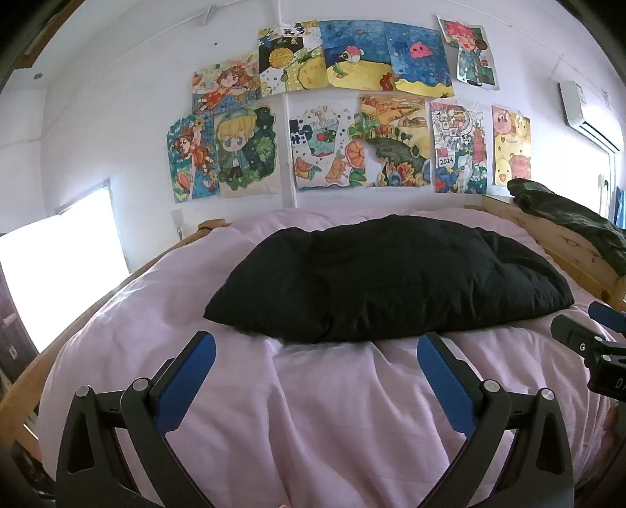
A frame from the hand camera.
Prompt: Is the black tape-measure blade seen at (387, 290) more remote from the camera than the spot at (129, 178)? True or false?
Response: not in this picture

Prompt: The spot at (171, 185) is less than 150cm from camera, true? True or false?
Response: true

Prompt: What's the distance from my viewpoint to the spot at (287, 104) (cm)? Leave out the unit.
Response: 72.5

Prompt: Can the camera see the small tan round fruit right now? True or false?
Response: false

